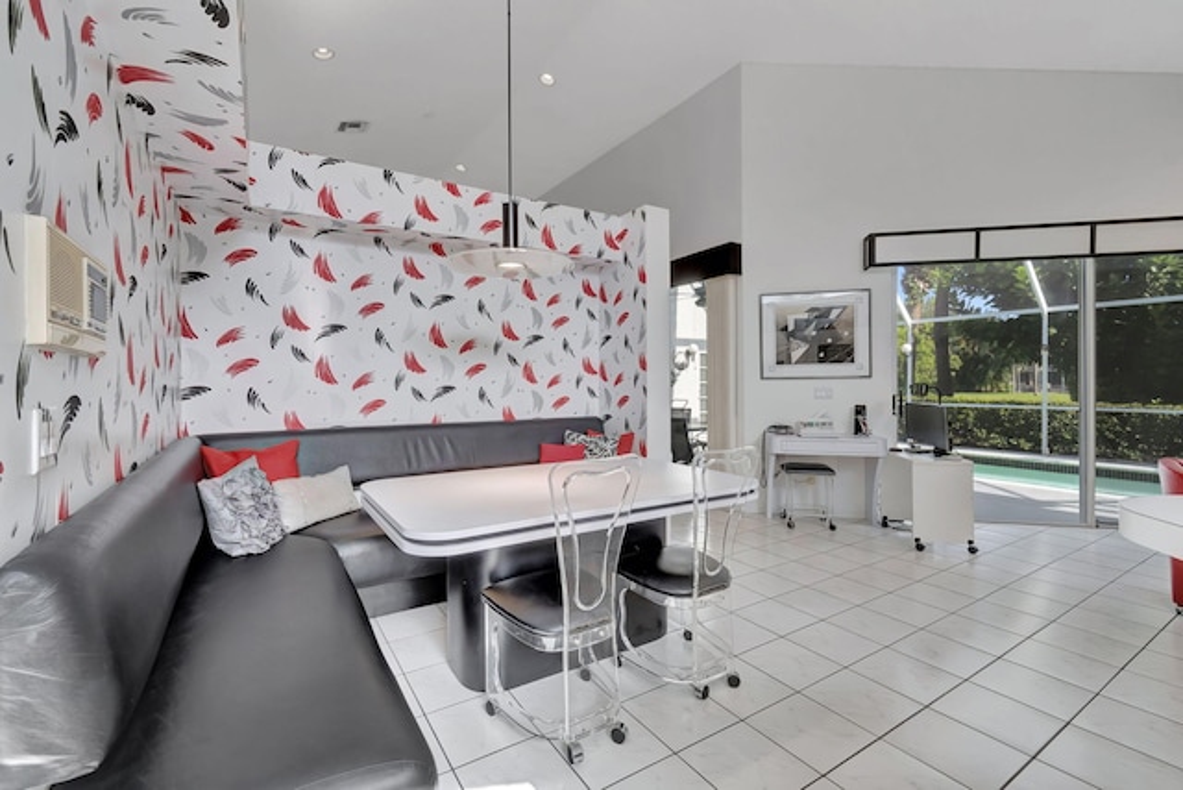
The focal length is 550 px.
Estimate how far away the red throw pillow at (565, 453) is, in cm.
408.2
